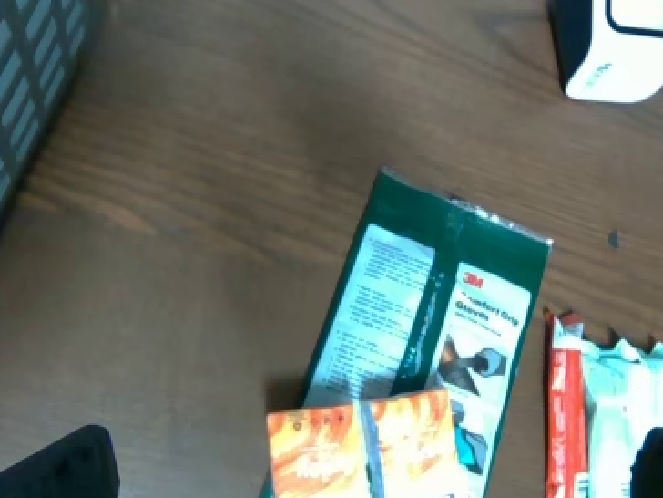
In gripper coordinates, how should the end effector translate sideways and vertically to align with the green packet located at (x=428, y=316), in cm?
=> right by 3.9 centimeters, down by 14.6 centimeters
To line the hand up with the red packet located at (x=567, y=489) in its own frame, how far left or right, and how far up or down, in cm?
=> right by 13.2 centimeters, down by 24.6 centimeters
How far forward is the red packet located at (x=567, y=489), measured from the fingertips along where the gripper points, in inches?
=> 8.4 inches
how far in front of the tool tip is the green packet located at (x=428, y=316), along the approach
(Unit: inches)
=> 10.8 inches
